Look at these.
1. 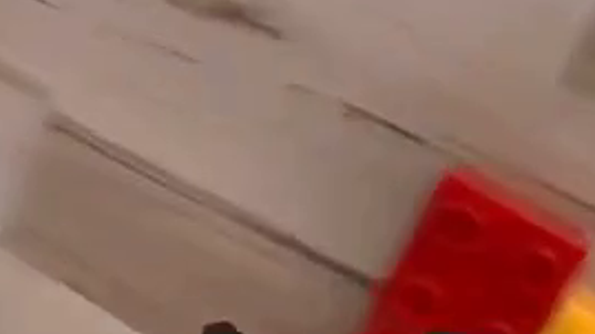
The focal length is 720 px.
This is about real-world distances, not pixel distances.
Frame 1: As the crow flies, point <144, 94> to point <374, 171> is 5.7 centimetres.
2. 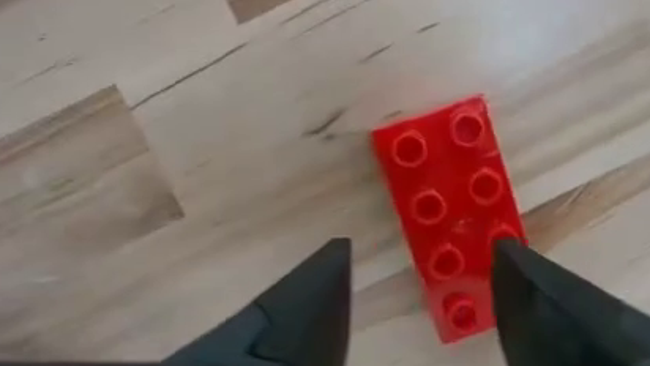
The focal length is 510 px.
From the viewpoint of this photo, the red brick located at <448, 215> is 14.5 centimetres away.
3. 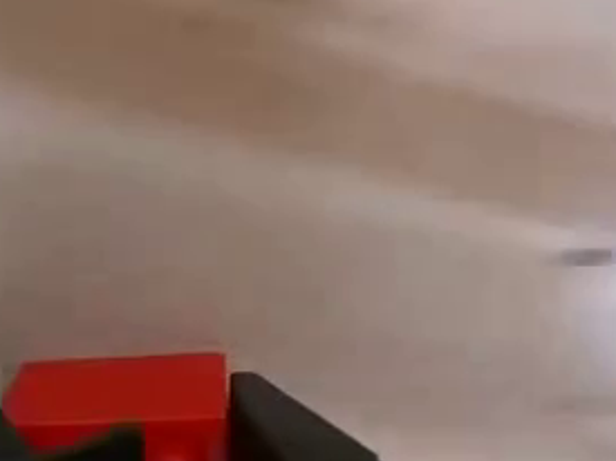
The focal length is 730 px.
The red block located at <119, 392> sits 8.9 centimetres from the camera.
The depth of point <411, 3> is 9.2 centimetres.
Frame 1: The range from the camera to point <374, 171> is 15.8 centimetres.
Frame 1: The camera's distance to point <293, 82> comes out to 16.1 centimetres.
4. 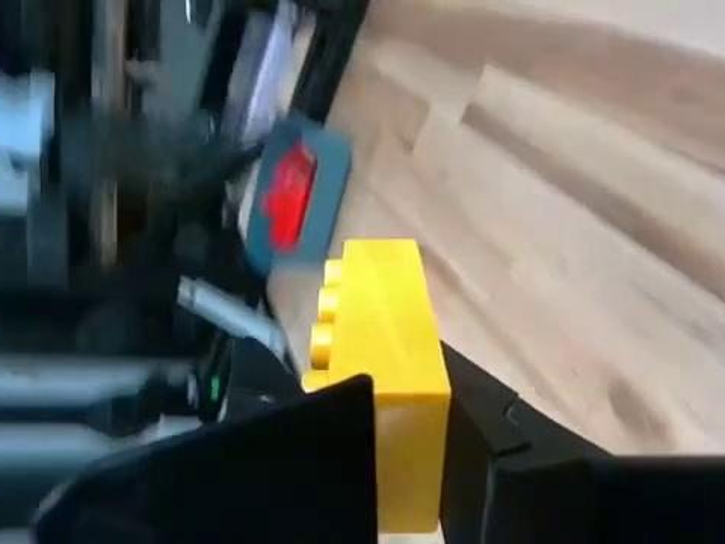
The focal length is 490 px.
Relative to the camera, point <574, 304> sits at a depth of 26.6 centimetres.
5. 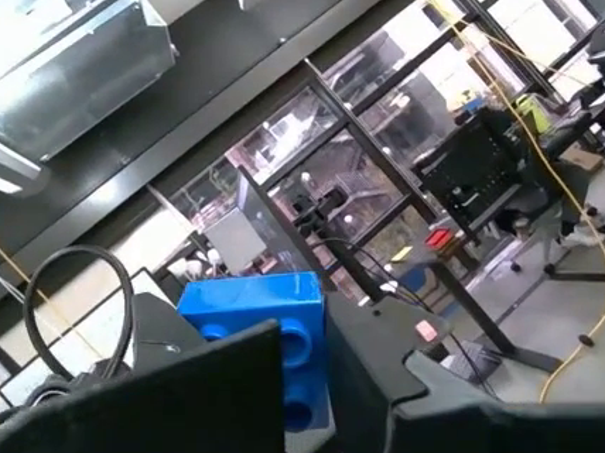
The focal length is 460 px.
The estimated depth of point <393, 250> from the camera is 370.1 centimetres.
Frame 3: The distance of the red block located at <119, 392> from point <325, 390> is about 3.1 centimetres.
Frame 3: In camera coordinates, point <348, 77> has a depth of 9.2 centimetres.
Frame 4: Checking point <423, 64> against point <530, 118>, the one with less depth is point <530, 118>.
